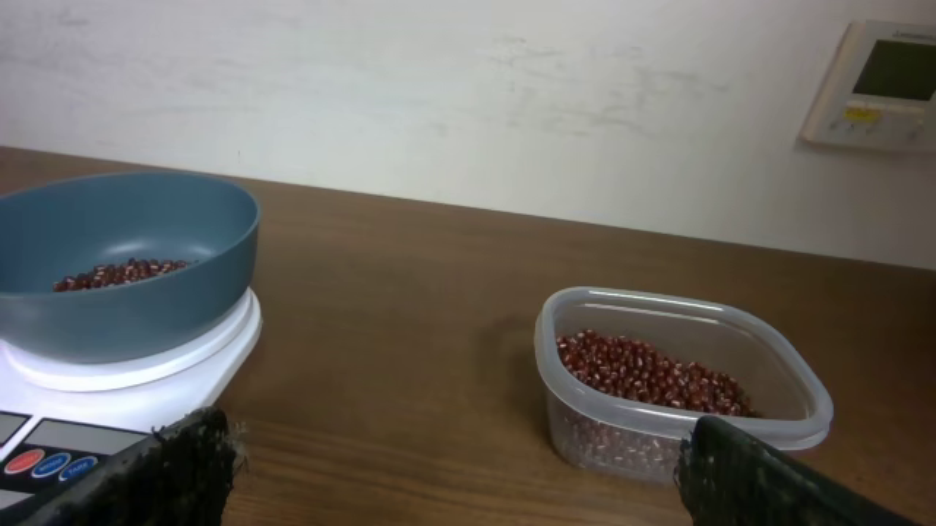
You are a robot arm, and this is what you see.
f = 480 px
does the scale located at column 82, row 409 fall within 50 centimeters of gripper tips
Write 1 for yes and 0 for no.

1

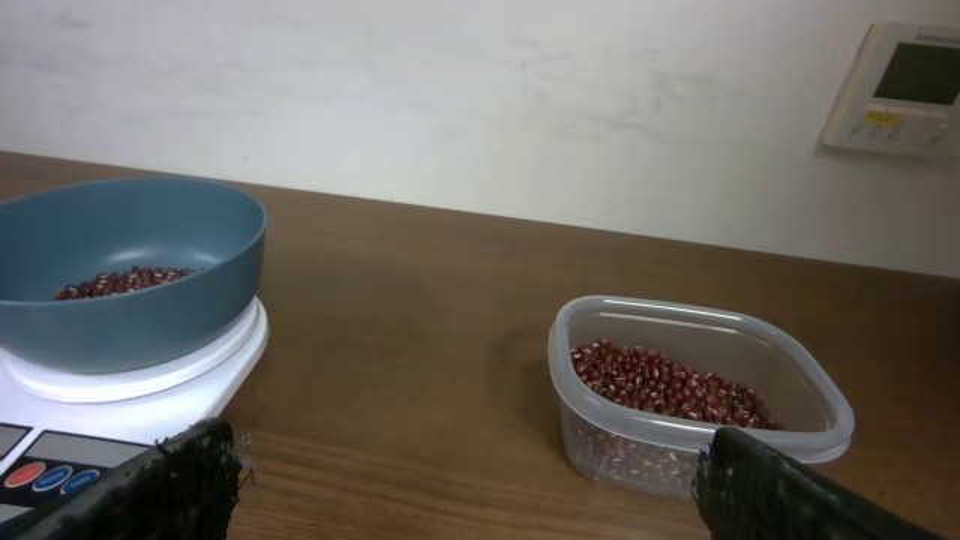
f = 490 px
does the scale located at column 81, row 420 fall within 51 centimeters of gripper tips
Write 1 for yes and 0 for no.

1

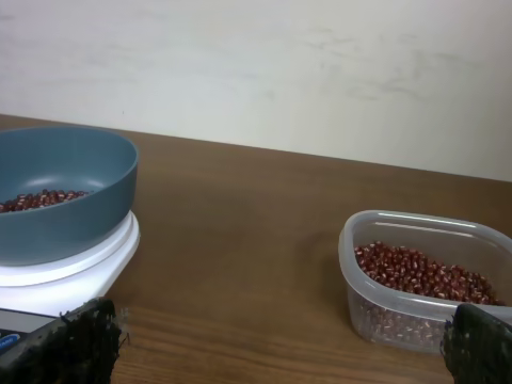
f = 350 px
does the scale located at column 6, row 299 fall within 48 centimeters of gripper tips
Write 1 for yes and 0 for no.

1

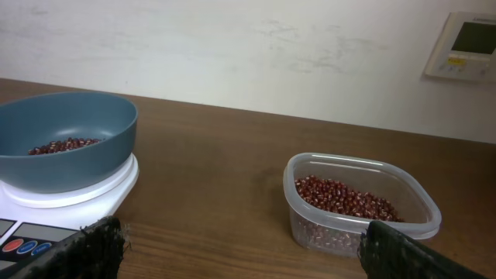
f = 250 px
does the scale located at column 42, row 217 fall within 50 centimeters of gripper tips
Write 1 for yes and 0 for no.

1

